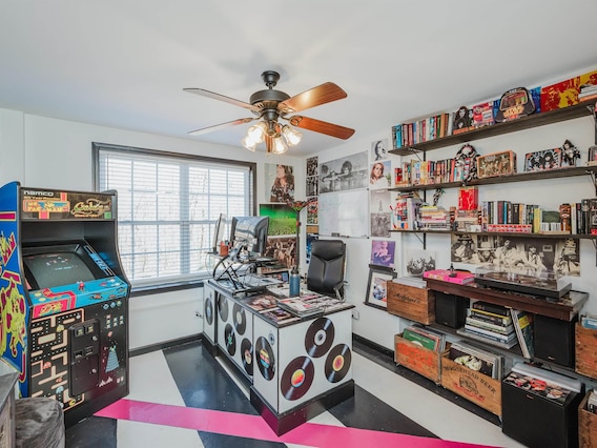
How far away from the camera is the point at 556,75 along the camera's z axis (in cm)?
205

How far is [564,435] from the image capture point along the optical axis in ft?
5.69

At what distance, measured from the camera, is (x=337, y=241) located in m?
3.56

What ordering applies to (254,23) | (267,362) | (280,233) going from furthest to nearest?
(280,233)
(267,362)
(254,23)

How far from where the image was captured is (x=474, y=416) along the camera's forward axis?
2197mm

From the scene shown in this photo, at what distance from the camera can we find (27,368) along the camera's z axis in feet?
6.12

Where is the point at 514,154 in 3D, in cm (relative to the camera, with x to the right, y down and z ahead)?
(175, -57, 231)

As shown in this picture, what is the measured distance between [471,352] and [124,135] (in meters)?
4.09

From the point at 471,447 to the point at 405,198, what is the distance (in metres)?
2.10

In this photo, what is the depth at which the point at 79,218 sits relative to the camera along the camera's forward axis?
2222 millimetres

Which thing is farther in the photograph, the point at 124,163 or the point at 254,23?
the point at 124,163

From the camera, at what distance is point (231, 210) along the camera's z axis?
13.1 ft

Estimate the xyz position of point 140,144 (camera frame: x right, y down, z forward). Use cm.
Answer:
(-184, -92, 324)

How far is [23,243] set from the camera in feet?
7.63

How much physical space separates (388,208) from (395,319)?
125 centimetres

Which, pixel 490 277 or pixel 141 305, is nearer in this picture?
pixel 490 277

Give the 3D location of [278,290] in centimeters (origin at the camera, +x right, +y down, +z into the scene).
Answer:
(-20, 65, 272)

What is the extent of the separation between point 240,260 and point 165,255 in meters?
1.33

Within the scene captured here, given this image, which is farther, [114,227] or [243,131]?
[243,131]

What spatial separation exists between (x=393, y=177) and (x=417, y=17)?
188cm

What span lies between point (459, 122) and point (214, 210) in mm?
2995

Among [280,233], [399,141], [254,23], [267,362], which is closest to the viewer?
[254,23]

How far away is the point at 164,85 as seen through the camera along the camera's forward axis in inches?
84.3
